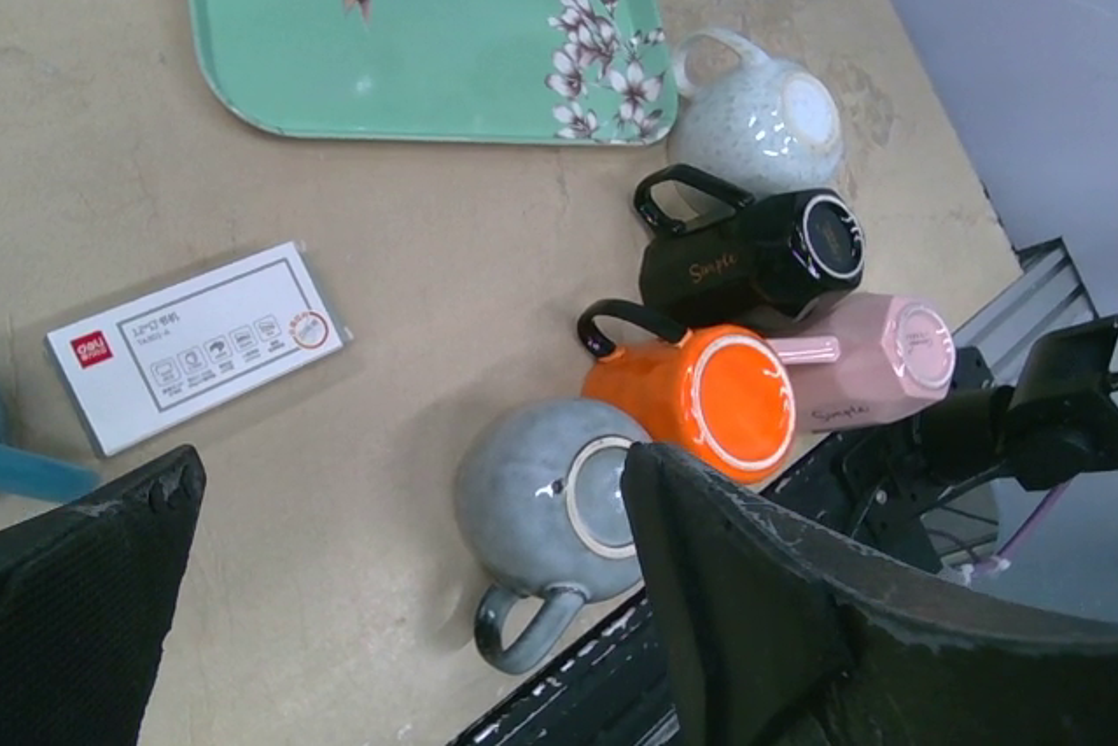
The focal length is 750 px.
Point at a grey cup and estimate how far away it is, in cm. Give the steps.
Pixel: (541, 513)
Edges: (540, 661), (556, 402)
Span in the image = sqrt((556 - 540)^2 + (661 - 402)^2) = 259 px
Physical span ≈ 11.4 cm
Distance = focal length * physical span / span in the image = 750 * 11.4 / 259 = 33.0 cm
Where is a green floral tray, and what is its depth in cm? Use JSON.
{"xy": [454, 23], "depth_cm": 45.3}
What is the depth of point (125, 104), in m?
0.363
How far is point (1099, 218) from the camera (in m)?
0.661
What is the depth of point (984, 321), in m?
0.628
